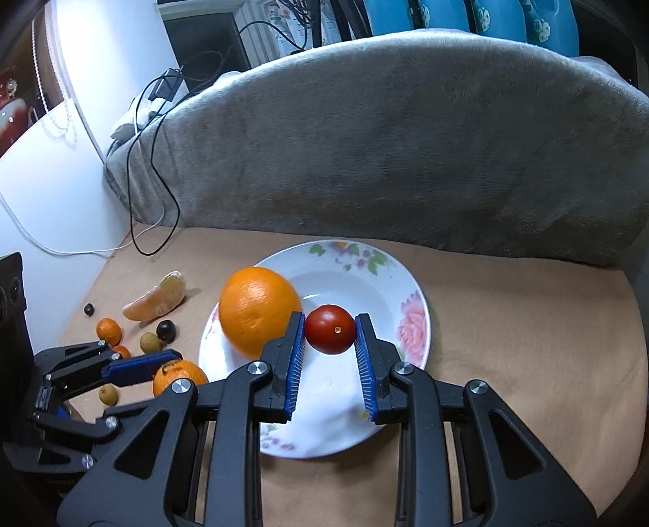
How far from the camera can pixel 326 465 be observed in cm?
12.5

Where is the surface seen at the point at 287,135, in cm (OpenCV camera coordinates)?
(-3.2, -10.9, 19.2)

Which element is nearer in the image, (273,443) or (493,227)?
(273,443)

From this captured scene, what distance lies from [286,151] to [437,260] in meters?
0.169

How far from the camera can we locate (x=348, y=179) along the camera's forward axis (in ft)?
0.676

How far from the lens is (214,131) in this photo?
0.694 feet

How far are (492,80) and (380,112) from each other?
8.4 centimetres

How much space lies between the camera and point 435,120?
13.8 centimetres

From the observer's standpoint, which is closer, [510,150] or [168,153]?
[510,150]

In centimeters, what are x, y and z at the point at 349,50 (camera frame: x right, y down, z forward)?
(1.6, -14.2, 12.3)

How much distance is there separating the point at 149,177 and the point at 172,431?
41.3 cm

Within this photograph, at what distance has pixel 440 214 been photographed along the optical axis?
19.6 centimetres

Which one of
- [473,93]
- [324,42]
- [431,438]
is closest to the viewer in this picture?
[431,438]

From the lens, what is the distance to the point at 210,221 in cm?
34.9

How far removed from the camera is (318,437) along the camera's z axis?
12.3 centimetres

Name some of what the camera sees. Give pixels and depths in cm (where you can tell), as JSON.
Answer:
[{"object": "red cherry tomato", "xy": [330, 328], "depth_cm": 10.7}, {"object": "white floral plate", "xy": [411, 301], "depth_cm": 16.3}, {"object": "large orange", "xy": [258, 309], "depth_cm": 15.7}, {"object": "peeled citrus segment", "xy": [156, 303], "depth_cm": 25.2}, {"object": "small stemmed mandarin", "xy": [178, 377]}]

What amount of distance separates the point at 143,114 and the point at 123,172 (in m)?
0.122

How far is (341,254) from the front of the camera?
21.7cm
